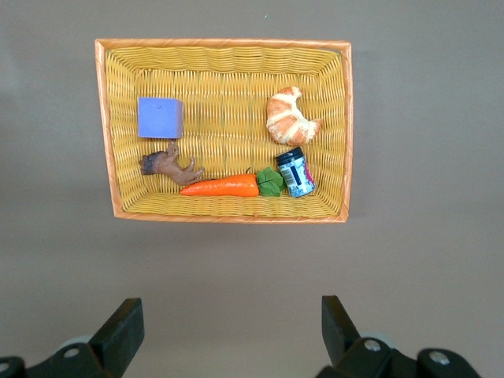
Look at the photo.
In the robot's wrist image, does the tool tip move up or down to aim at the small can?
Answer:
up
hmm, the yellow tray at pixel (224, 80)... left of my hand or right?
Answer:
left
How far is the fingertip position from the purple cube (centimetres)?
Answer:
38.8 centimeters
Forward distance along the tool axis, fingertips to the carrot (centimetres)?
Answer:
36.5 centimeters
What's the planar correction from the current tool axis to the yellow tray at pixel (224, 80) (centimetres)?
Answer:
left: 3.6 centimeters, up: 20.5 centimeters
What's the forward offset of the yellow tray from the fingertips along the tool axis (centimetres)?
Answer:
38.6 centimeters
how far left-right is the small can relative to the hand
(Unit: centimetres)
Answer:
right: 7.7 centimeters
